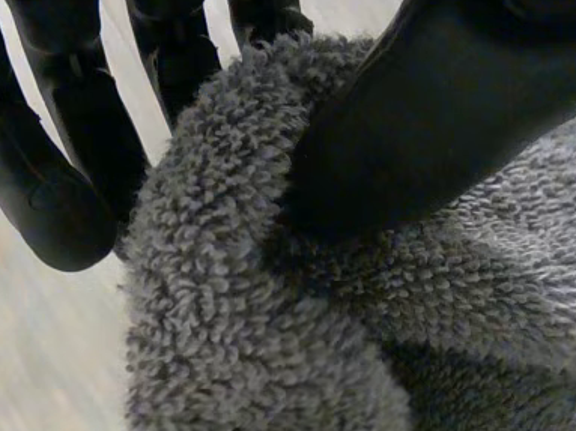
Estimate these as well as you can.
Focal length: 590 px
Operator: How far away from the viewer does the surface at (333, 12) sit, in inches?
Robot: 30.5 inches
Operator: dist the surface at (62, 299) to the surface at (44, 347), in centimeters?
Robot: 5.5 centimeters
